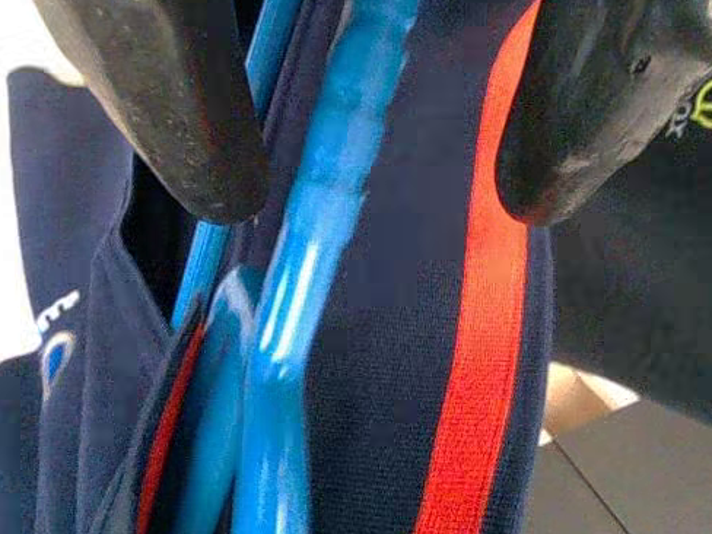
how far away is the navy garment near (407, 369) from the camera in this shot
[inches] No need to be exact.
4
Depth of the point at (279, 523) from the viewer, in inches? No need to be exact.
3
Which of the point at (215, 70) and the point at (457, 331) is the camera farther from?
point at (457, 331)
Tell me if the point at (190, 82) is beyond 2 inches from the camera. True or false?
True
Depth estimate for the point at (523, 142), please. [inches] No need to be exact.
3
